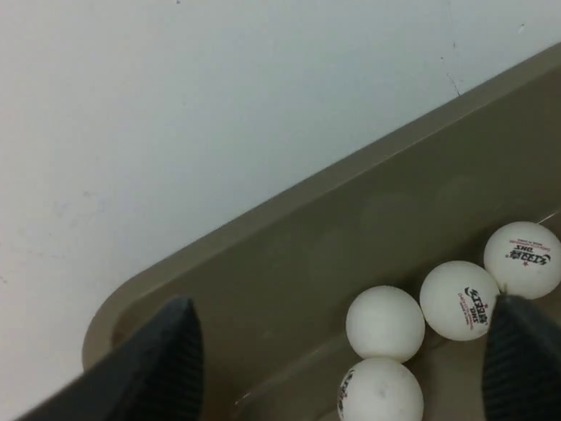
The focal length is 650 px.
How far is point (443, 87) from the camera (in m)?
0.310
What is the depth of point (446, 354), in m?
0.324
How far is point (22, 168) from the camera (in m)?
0.239
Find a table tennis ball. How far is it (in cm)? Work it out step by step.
Location: (458, 293)
Edges: (446, 337), (468, 262)
Apparent span = √((468 - 446)² + (337 - 262)²) = 78 px
True span ≈ 3.7 cm
Depth = focal length · true span / apparent span = 650 · 3.7 / 78 = 30.8 cm
